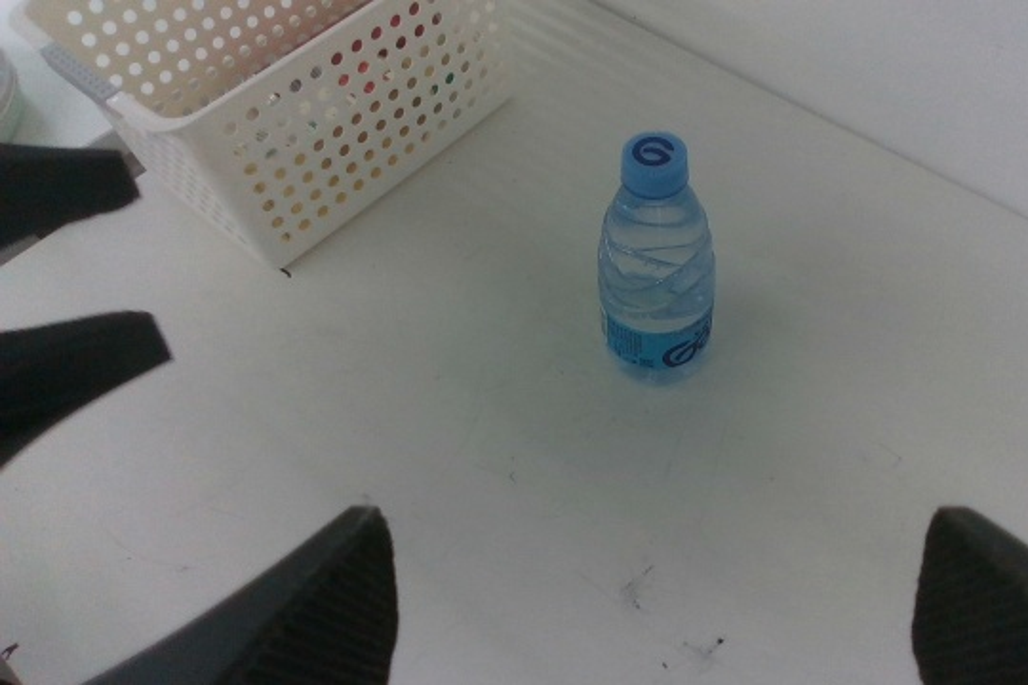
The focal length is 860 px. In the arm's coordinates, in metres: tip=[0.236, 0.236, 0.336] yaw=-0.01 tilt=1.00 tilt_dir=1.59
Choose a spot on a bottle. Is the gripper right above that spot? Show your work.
Bottle: pixel (661, 257)
Spot straight below the gripper: below the image
Offset right in the image ≈ 0.010 m
Offset up in the image ≈ 0.254 m
Image right, in the arm's axes = (cos(yaw), sin(yaw)) = (cos(-0.01), sin(-0.01)) = (1.000, -0.010)
Image up, in the arm's axes = (-sin(yaw), cos(yaw)) = (0.010, 1.000)
Move = offset right × image right + offset up × image up = 0.010 × (1.000, -0.010) + 0.254 × (0.010, 1.000) = (0.013, 0.254) m
Goal = tip + move = (0.236, 0.236) + (0.013, 0.254) = (0.249, 0.490) m
Length of the move = √(0.013² + 0.254²) = 0.254 m
Lined up (within 0.02 m)? 0.254 ≥ 0.02, so no
